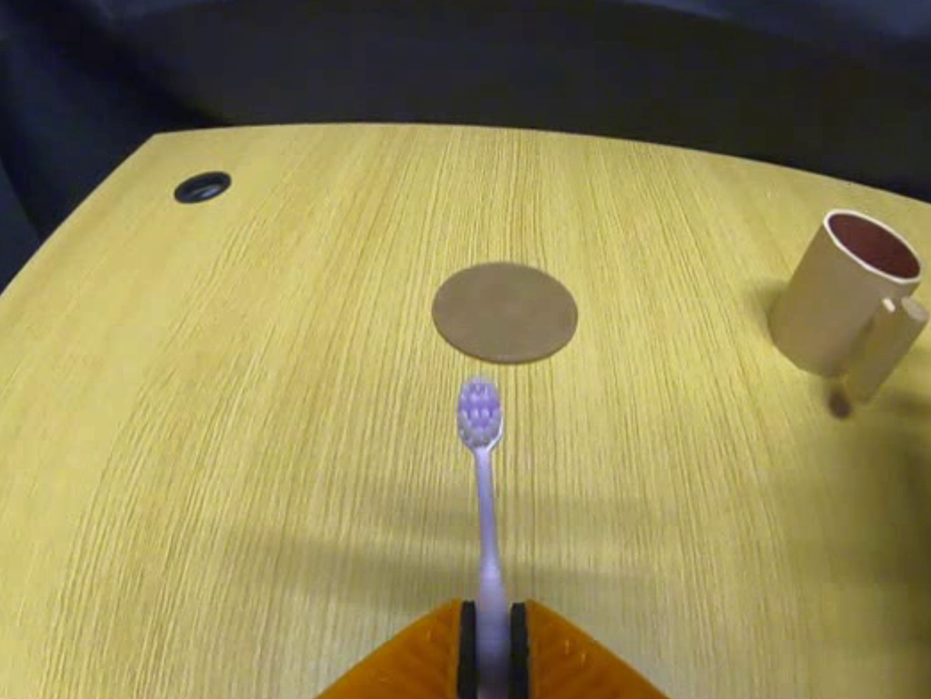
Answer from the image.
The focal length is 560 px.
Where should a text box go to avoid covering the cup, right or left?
Left.
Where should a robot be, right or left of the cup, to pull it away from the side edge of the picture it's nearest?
Left.
